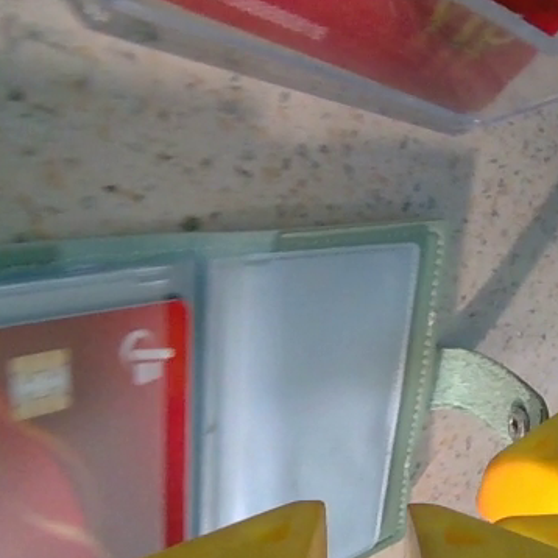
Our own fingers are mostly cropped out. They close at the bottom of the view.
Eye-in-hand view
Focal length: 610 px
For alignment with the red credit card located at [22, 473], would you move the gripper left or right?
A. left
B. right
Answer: A. left
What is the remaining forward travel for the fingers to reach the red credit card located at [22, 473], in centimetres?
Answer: 0.7 cm
